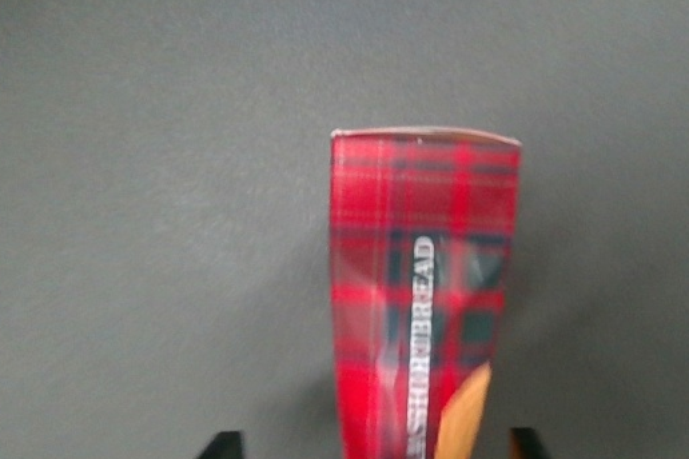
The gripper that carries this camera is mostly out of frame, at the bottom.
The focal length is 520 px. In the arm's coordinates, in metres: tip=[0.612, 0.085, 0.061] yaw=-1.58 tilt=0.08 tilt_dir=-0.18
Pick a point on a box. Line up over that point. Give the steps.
Box: pixel (421, 344)
Going straight down, the gripper lands at: (372, 436)
Error right in the image ≈ 0.014 m
Error up in the image ≈ 0.040 m
Image right, in the arm's axes = (cos(yaw), sin(yaw)) = (cos(-1.58), sin(-1.58)) = (-0.009, -1.000)
Image up, in the arm's axes = (-sin(yaw), cos(yaw)) = (1.000, -0.009)
Move = error right × image right + error up × image up = 0.014 × (-0.009, -1.000) + 0.040 × (1.000, -0.009) = (0.040, -0.014) m
Goal = tip + move = (0.612, 0.085) + (0.040, -0.014) = (0.652, 0.071) m
Distance to move = √(0.040² + (-0.014)²) = 0.042 m
Lined up before the move (within 0.02 m)? 0.042 ≥ 0.02, so no
